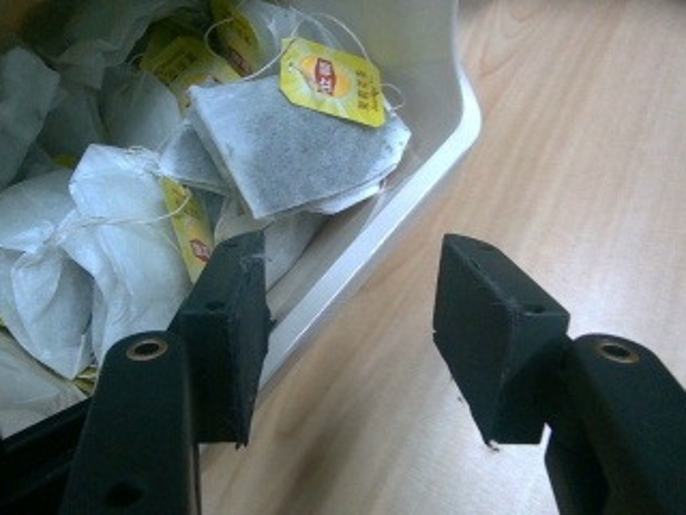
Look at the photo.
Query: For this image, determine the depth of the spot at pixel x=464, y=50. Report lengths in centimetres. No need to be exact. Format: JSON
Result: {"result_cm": 24}
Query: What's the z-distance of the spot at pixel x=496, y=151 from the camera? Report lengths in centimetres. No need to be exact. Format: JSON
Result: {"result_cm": 21}
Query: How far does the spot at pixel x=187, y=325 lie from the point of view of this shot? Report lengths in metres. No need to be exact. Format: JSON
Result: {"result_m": 0.07}
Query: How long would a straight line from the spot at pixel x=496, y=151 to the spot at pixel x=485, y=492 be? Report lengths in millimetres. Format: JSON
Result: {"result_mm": 136}
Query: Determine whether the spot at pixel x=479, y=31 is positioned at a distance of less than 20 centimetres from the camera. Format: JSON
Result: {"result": false}
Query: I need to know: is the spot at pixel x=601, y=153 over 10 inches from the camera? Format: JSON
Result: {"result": false}
